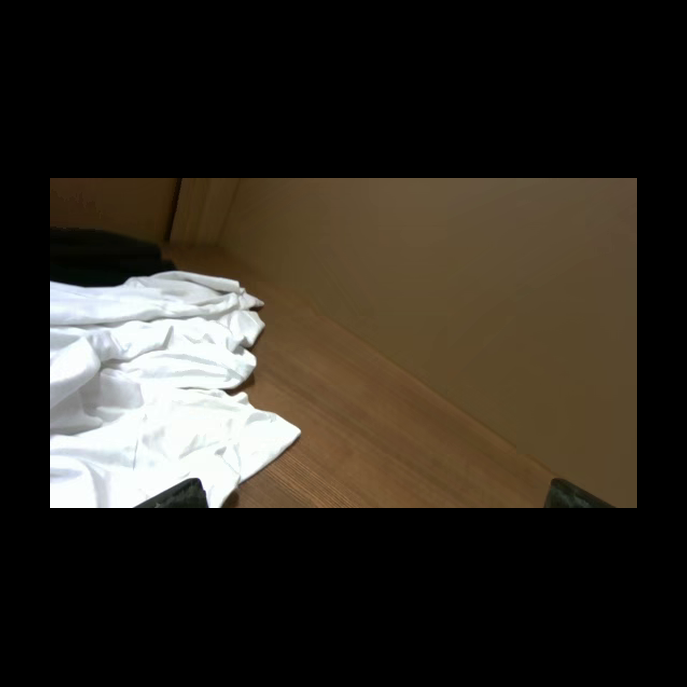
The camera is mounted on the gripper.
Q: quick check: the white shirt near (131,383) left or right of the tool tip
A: With respect to the fingers, the white shirt near (131,383) is located on the left.
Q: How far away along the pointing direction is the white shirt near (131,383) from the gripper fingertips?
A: The approach-axis offset between the TCP and the white shirt near (131,383) is 19.5 cm.
